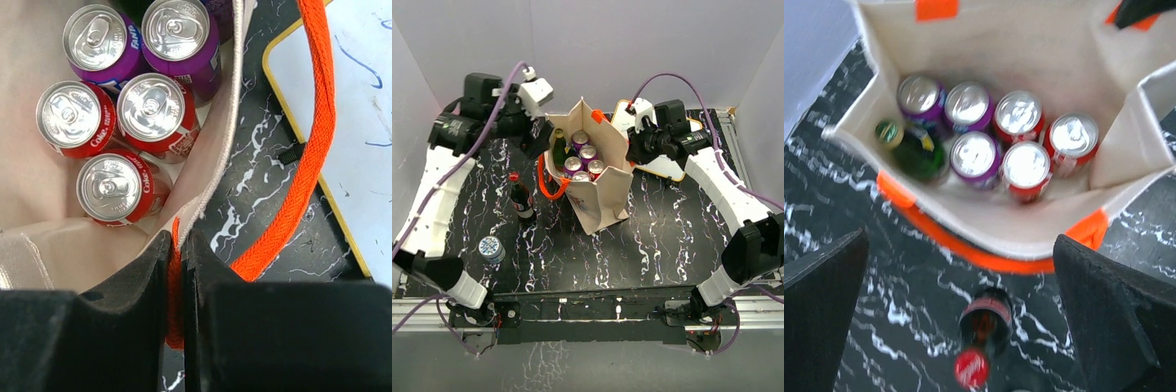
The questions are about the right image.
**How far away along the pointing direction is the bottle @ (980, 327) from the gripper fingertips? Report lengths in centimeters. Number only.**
2.4

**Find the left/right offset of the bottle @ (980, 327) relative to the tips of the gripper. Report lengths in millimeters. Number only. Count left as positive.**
-20

